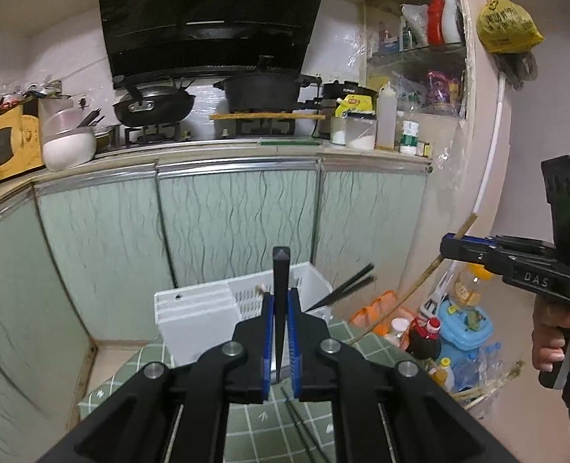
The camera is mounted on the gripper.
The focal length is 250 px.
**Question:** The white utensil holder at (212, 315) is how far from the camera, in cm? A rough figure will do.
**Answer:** 29cm.

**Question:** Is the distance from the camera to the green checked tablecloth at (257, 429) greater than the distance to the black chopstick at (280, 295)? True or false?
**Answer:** True.

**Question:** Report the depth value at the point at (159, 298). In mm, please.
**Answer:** 300mm.

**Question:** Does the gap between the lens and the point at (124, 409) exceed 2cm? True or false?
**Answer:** True.

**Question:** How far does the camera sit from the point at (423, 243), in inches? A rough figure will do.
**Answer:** 34in.

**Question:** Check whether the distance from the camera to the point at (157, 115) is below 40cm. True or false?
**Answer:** False.

